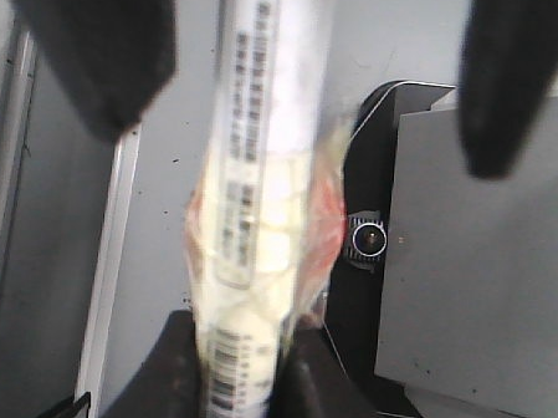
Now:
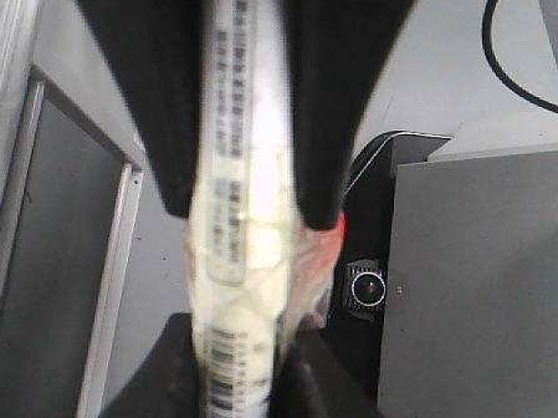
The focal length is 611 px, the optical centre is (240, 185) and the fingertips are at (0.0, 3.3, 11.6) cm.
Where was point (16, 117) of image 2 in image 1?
[4, 57]
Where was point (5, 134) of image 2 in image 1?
out of view
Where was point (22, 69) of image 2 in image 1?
[8, 5]
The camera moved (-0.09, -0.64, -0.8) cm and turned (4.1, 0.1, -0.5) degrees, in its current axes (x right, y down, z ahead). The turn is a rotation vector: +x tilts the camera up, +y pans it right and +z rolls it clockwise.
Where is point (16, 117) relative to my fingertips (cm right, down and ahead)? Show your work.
In image 1: (4, 57)
Lens distortion: small
With the camera's turn undone = (4, 57) rotated by (-4.1, -0.1, 0.5) degrees = (7, 100)
Shift in y = 100 − 117 = -17 px
Pixels from centre = 100 − 185 = -85 px
Depth = (focal length × move down − pixels from centre × move ahead) / shift = (611 × (-0.64) − (-85) × (-0.8)) / (-17) = (-391.04 − 68) / (-17) = -459.04 / (-17) = 27.0 cm
Right of the camera = (x − centre x) × depth / focal length = (16 − 240) × 27.0 / 611 = -9.9 cm
Down from the camera = (y − centre y) × depth / focal length = (117 − 185) × 27.0 / 611 = -3.0 cm
From the fingertips = (right, down, depth) − fingertips = (-9.9, -3.0, 27.0) − (0.0, 3.3, 11.6) = (-9.9, -6.3, 15.4) cm
Between the fingers? no
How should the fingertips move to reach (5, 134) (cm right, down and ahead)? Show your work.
In image 1: out of view, so can't triangulate
Depth ≈ 26.5 cm
Right of the camera = (x − centre x) × depth / focal length = (5 − 240) × 26.5 / 611 = -10.2 cm
Down from the camera = (y − centre y) × depth / focal length = (134 − 185) × 26.5 / 611 = -2.2 cm
From the fingertips = (right, down, depth) − fingertips = (-10.2, -2.2, 26.5) − (0.0, 3.3, 11.6) = (-10.2, -5.5, 14.9) cm
Between the fingers? no
